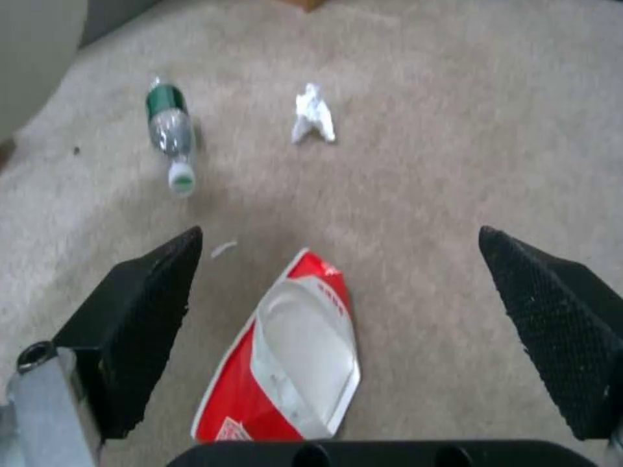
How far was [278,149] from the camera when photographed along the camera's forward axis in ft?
1.473

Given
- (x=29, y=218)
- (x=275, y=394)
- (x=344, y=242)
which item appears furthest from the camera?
(x=29, y=218)

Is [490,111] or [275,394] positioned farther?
[490,111]

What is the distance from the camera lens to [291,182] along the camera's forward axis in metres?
0.409

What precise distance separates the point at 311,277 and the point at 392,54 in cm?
39.7

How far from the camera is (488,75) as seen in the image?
1.623ft

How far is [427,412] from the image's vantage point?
24.7cm

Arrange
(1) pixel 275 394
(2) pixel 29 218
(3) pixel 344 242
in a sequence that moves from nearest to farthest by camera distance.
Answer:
1. (1) pixel 275 394
2. (3) pixel 344 242
3. (2) pixel 29 218

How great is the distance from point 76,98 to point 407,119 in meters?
0.613

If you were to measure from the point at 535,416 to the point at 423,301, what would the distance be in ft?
0.345

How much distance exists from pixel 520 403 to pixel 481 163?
0.227 m

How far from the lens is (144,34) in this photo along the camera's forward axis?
72.8 centimetres

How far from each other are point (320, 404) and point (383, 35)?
539 mm

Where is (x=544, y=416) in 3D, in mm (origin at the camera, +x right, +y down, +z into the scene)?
(177, 104, 239)

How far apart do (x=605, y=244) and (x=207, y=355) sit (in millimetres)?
401

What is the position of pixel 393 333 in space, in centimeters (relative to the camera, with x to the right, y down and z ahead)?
(7.3, 6.6, 28.5)

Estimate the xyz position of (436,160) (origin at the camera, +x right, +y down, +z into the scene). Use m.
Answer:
(0.158, -0.071, 0.402)

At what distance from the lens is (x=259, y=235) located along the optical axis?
14.52 inches

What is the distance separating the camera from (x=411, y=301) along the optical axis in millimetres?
300

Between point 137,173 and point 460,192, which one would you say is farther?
point 137,173

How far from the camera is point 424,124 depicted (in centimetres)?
44.5

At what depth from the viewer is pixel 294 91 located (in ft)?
1.736
